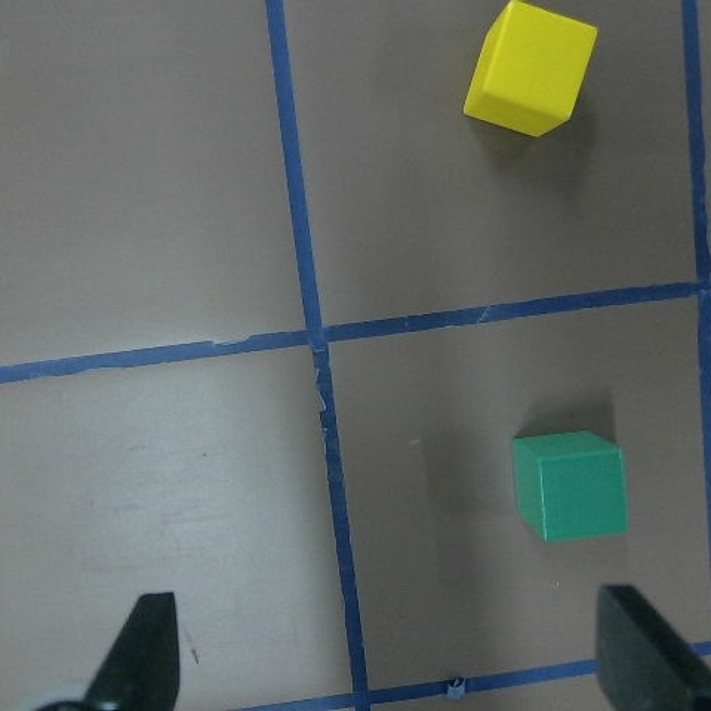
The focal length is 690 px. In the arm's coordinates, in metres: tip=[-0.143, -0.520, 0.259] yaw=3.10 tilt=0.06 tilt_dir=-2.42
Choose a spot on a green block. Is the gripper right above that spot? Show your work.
Green block: at (569, 474)
Spot straight below the gripper: (331, 420)
Offset right in the image ≈ 0.132 m
Offset up in the image ≈ -0.028 m
Image right, in the arm's axes = (cos(yaw), sin(yaw)) = (cos(3.10), sin(3.10)) = (-0.999, 0.042)
Image up, in the arm's axes = (-sin(yaw), cos(yaw)) = (-0.042, -0.999)
Move = offset right × image right + offset up × image up = 0.132 × (-0.999, 0.042) + (-0.028) × (-0.042, -0.999) = (-0.131, 0.034) m
Goal = tip + move = (-0.143, -0.520) + (-0.131, 0.034) = (-0.274, -0.486) m
Distance to move = √((-0.131)² + 0.034²) = 0.135 m
Lined up (within 0.02 m)? 0.135 ≥ 0.02, so no
